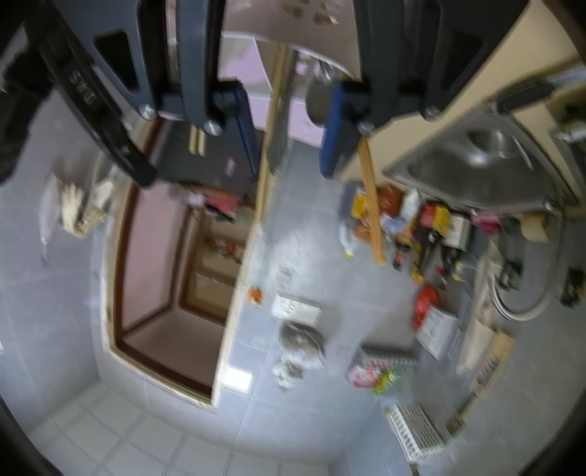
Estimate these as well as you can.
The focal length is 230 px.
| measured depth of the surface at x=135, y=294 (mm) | 1318 |
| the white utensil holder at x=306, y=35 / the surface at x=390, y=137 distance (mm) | 331 |
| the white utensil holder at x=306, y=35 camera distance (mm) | 89 |
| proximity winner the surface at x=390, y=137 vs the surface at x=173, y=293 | surface at x=390, y=137 |
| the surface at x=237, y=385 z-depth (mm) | 818 |
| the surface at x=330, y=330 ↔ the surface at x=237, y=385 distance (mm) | 506 |
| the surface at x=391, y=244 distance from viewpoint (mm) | 787 |
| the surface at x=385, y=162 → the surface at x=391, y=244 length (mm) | 405 |
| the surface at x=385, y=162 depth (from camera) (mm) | 484 |
